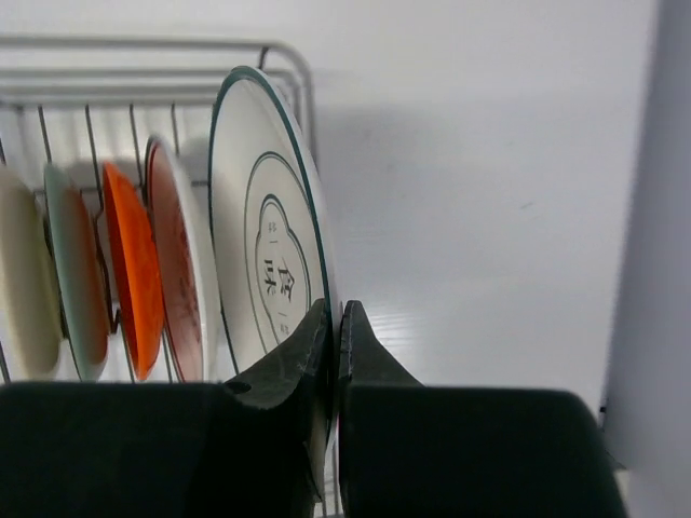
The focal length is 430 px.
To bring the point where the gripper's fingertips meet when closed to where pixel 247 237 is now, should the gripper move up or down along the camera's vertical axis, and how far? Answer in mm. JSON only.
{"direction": "up", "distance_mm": 30}

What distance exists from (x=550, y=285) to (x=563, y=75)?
206 mm

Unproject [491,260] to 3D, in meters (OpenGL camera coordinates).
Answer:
(0.135, -0.002, -0.419)

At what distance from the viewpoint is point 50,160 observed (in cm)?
31.2

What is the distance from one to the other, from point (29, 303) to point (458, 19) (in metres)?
0.366

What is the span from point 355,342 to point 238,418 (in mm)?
63

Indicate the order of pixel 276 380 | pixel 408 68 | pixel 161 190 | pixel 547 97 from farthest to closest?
1. pixel 547 97
2. pixel 408 68
3. pixel 161 190
4. pixel 276 380

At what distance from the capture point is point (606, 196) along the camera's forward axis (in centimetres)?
42.9

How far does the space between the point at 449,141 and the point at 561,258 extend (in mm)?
176

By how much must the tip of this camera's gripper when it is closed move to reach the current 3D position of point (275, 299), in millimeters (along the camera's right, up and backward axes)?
(-33, -1, -57)

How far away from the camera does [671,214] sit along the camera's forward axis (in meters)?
0.441

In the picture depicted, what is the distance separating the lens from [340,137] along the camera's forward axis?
0.357 meters

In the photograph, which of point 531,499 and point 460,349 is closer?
point 531,499

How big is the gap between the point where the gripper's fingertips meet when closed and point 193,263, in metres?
0.089

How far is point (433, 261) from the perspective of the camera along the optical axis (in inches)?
15.96

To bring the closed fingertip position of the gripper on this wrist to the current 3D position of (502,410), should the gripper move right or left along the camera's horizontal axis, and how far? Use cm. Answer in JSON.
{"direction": "right", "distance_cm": 1.7}

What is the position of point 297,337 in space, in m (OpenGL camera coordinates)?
(-0.014, -0.019, -0.105)

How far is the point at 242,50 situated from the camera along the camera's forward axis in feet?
1.063

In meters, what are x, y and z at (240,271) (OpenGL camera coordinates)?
(-0.065, -0.007, -0.240)

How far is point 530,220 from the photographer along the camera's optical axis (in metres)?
0.417

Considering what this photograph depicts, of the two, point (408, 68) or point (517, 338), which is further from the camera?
point (517, 338)

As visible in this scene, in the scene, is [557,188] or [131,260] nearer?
[131,260]

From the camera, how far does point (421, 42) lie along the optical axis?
0.352 metres

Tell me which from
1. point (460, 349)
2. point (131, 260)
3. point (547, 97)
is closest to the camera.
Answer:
point (131, 260)

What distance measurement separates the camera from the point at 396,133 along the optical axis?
36.6cm

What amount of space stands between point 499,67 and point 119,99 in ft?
1.027

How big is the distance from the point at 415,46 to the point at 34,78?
0.947ft
